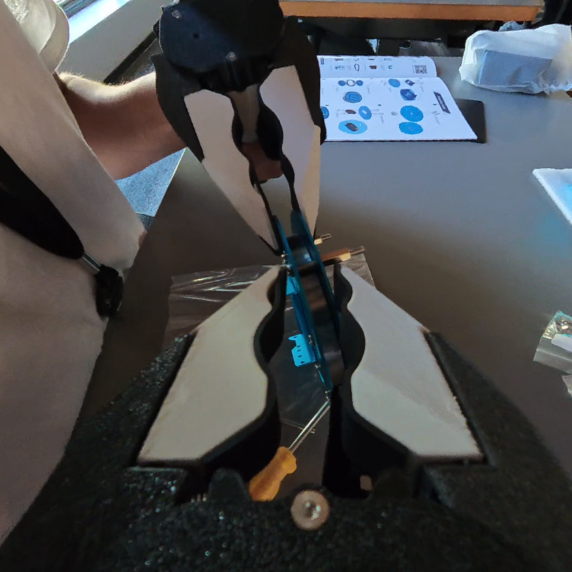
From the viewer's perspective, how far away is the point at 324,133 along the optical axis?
7.79 inches

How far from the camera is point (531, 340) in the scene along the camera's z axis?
236 mm

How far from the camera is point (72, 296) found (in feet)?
0.771

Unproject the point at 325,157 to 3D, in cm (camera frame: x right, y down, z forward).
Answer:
(5.4, -16.1, 41.8)

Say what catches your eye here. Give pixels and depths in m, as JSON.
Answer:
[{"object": "open manual", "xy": [388, 101], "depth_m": 0.502}, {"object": "assembly", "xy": [306, 303], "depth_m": 0.149}]

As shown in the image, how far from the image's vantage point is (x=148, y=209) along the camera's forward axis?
159.5cm

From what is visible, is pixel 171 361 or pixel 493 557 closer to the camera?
pixel 493 557

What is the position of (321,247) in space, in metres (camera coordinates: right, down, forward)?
(0.037, -0.036, 0.315)

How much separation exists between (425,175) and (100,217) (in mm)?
340

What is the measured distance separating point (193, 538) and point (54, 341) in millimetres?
211

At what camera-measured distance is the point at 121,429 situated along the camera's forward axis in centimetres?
7.0

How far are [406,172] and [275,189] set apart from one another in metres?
0.160

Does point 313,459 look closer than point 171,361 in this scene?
No

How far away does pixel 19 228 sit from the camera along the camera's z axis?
7.78 inches

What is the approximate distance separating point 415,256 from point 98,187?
27.3 cm

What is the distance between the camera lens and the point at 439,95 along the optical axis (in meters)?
0.509

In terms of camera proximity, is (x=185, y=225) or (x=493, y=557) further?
(x=185, y=225)

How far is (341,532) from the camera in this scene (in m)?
0.047
